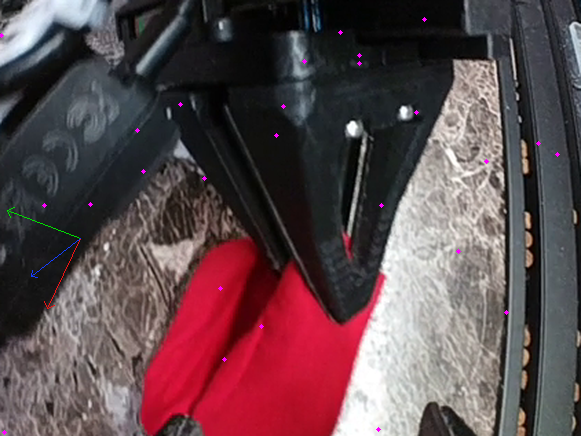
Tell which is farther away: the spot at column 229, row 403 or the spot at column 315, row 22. Of the spot at column 229, row 403 and the spot at column 315, row 22, the more distant from the viewpoint is the spot at column 229, row 403.
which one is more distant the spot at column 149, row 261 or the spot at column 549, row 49 Depth comparison of the spot at column 149, row 261 and the spot at column 549, row 49: the farther is the spot at column 549, row 49.
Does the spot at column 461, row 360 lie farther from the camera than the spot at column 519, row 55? nope
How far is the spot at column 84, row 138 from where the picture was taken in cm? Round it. In camera coordinates, the spot at column 84, row 138 has a depth of 6 cm.
